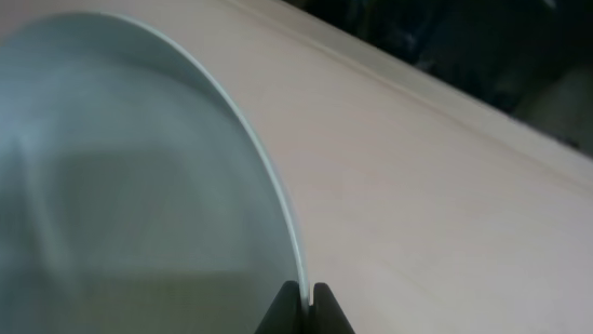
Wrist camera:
Check whether the distance from the camera to point column 369, row 252 is below 90 centimetres.
=> Yes.
I wonder if point column 361, row 292 is further away from the camera than point column 461, row 133.
=> Yes.
Between point column 466, row 206 and point column 461, row 133, what's the distance? [cm]
=> 9.0 centimetres.
How far is point column 326, row 47 from me, looking through this camera? [cm]
=> 41.4 centimetres.
please estimate depth for point column 466, row 206
[cm]
=> 41.2 centimetres.
